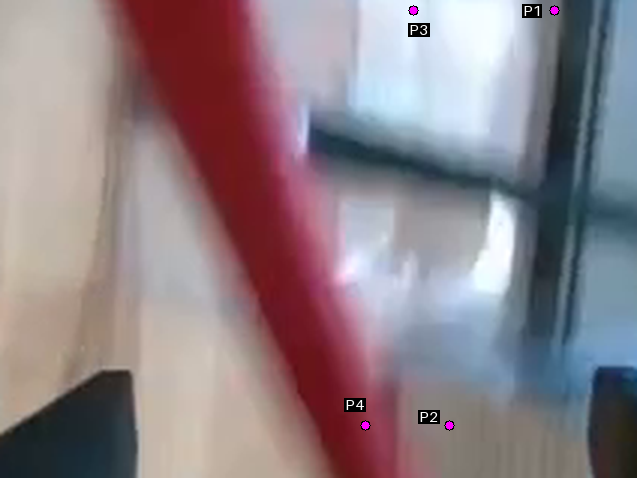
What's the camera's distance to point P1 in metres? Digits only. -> 0.493
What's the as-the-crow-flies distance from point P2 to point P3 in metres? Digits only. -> 0.181
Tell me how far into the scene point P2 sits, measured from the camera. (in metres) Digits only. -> 0.416
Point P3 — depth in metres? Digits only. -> 0.434
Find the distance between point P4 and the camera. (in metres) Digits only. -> 0.135
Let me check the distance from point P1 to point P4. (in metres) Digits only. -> 0.400
